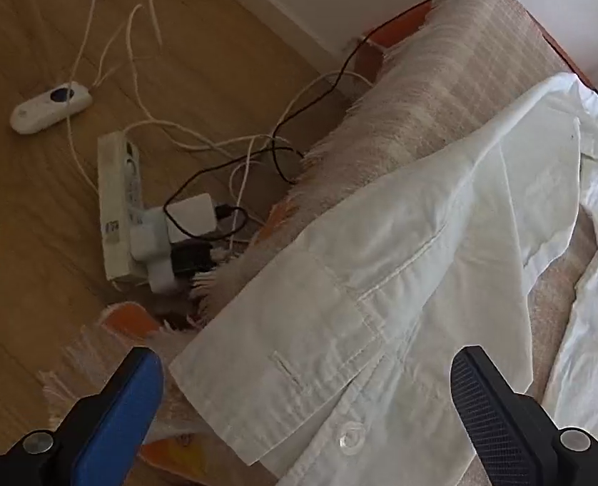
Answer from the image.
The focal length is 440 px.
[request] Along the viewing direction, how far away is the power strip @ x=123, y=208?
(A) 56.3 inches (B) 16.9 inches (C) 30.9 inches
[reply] (B) 16.9 inches
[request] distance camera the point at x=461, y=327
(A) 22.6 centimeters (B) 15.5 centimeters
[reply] (B) 15.5 centimeters
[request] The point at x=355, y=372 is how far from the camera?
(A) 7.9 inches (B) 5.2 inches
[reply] (B) 5.2 inches
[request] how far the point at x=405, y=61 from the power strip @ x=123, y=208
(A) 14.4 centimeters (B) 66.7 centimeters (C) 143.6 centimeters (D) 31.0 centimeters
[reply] (D) 31.0 centimeters
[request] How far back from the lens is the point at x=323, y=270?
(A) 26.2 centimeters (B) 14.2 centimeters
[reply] (B) 14.2 centimeters
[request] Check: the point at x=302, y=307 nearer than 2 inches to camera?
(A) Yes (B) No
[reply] (B) No
